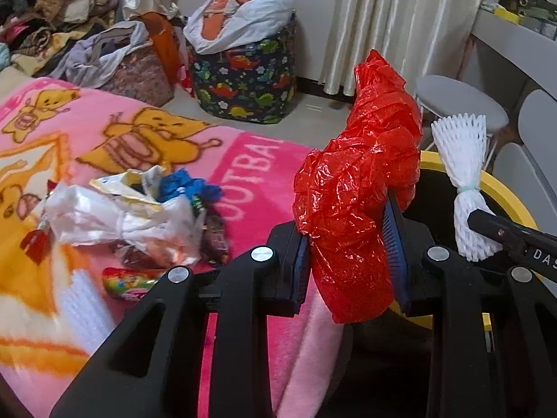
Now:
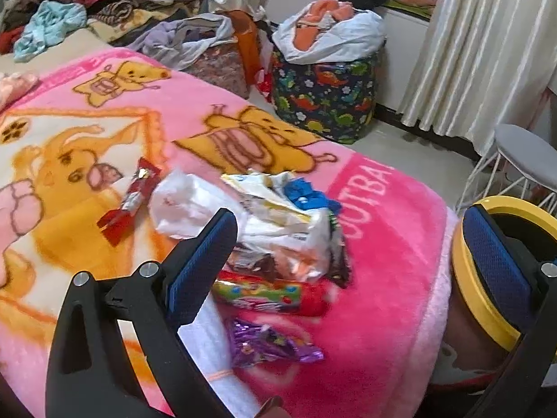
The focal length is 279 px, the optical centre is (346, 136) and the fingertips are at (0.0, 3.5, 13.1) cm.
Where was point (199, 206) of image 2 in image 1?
[82, 213]
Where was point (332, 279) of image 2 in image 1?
[209, 264]
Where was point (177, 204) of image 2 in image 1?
[63, 214]
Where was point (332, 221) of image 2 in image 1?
[196, 206]
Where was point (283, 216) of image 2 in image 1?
[142, 209]
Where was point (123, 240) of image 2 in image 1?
[44, 257]
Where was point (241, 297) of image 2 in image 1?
[127, 290]
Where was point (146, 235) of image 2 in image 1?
[59, 249]
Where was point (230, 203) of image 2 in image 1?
[108, 205]
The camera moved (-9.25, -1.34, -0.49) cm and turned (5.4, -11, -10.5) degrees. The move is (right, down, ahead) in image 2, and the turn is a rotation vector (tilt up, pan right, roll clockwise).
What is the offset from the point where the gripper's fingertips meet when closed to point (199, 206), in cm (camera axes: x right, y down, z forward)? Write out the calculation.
Match in image 1: (82, 213)
Lens distortion: too large to triangulate
Estimated depth ≈ 19.4 cm
Right of the camera ≈ -11.7 cm
Down from the camera ≈ 5.6 cm
From the fingertips = (right, down, depth) - fingertips = (-11.7, 5.6, 19.4) - (0.0, 3.5, 13.1) = (-11.7, 2.1, 6.3) cm
Would closing now pinch that exact spot? no
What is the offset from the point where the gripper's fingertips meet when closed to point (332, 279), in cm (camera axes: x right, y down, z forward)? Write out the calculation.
Match in image 1: (209, 264)
Lens distortion: too large to triangulate
Estimated depth ≈ 23.2 cm
Right of the camera ≈ -1.3 cm
Down from the camera ≈ 13.2 cm
From the fingertips = (right, down, depth) - fingertips = (-1.3, 13.2, 23.2) - (0.0, 3.5, 13.1) = (-1.3, 9.7, 10.1) cm
Would closing now pinch that exact spot? no
